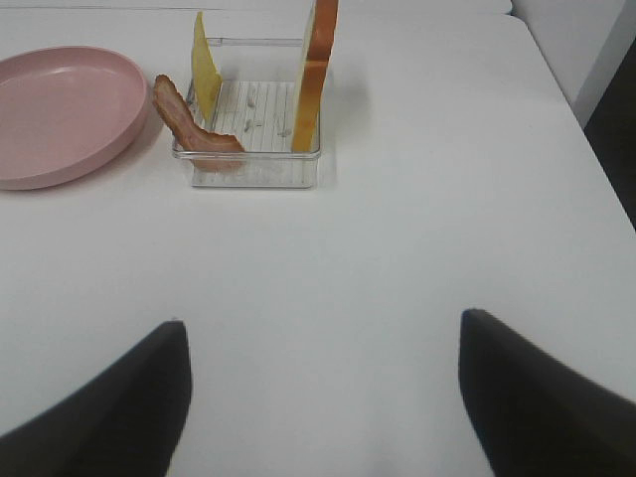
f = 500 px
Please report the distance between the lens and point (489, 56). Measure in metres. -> 0.618 meters
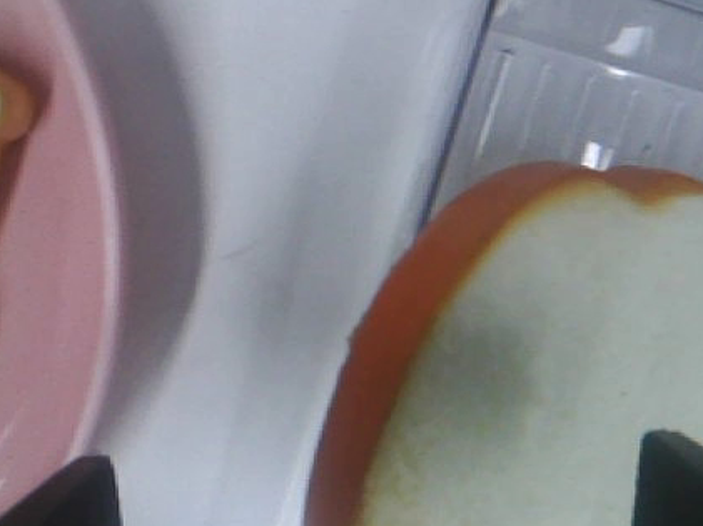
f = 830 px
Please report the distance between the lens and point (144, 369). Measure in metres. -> 0.198 meters
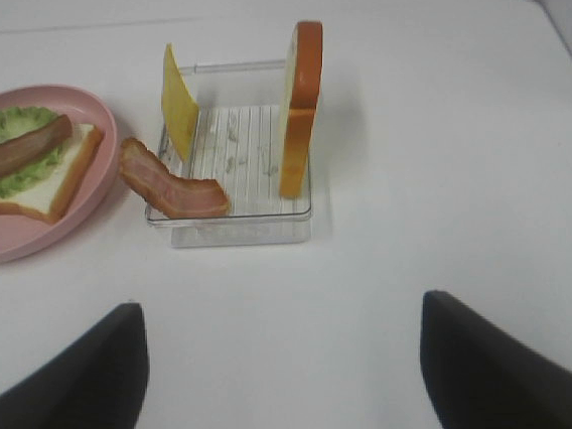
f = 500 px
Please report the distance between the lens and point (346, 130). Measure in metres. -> 0.496 meters
